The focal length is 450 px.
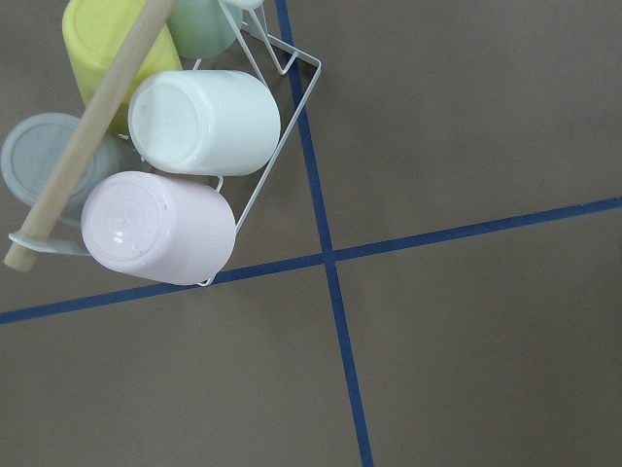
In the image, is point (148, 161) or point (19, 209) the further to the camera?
point (19, 209)

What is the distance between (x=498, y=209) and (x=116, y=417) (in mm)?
392

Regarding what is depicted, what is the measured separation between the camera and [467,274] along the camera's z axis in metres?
0.407

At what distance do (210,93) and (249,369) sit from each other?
0.248 metres

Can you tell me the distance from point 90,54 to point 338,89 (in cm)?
22.4

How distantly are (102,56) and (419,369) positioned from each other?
13.42 inches

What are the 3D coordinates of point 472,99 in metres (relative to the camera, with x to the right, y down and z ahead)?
(0.148, -0.126, 0.416)

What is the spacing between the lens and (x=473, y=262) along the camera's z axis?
408mm

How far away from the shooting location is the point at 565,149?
16.22 inches

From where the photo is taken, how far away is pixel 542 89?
0.415 metres

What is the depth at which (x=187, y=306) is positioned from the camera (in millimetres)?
409

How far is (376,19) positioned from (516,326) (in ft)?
1.011

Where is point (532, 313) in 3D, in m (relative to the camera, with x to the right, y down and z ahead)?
(0.197, 0.069, 0.404)

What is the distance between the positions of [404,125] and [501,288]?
172 millimetres

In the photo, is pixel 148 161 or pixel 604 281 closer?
pixel 148 161

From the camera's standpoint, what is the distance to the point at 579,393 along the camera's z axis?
15.72 inches

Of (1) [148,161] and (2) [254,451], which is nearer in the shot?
(1) [148,161]

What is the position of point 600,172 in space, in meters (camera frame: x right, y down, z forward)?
(0.263, -0.058, 0.410)

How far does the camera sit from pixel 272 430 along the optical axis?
0.402 metres

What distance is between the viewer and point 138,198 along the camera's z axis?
0.250 meters

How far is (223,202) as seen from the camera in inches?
12.40
